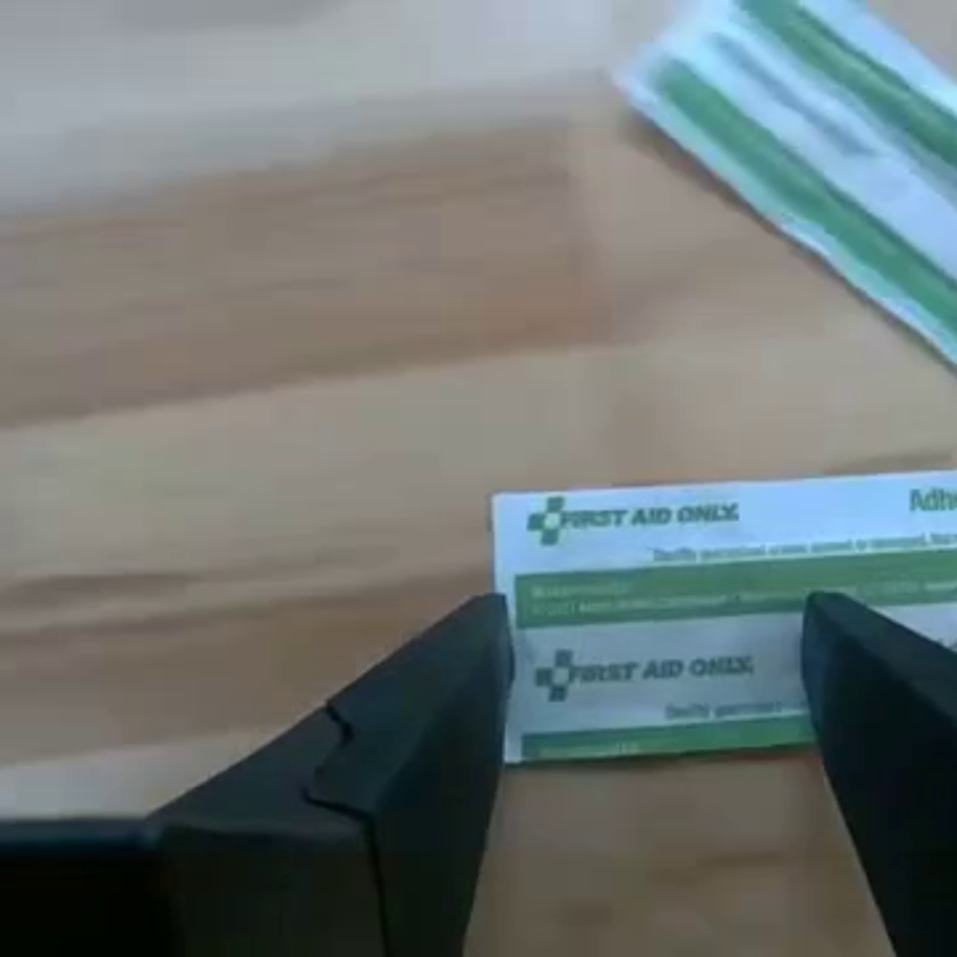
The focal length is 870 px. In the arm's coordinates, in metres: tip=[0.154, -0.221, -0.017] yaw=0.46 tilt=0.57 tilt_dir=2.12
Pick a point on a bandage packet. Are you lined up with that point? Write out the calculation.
Bandage packet: at (756, 580)
Spot straight below the gripper: (665, 629)
Offset right in the picture ≈ 0.012 m
Offset up in the picture ≈ 0.007 m
Picture right, in the arm's axes = (cos(yaw), sin(yaw)) = (cos(0.46), sin(0.46)) = (0.896, 0.444)
Picture up, in the arm's axes = (-sin(yaw), cos(yaw)) = (-0.444, 0.896)
Move = offset right × picture right + offset up × picture up = 0.012 × (0.896, 0.444) + 0.007 × (-0.444, 0.896) = (0.008, 0.012) m
Goal = tip + move = (0.154, -0.221) + (0.008, 0.012) = (0.162, -0.209) m
Length of the move = √(0.008² + 0.012²) = 0.014 m
Lined up (within 0.02 m)? 0.014 < 0.02, so yes
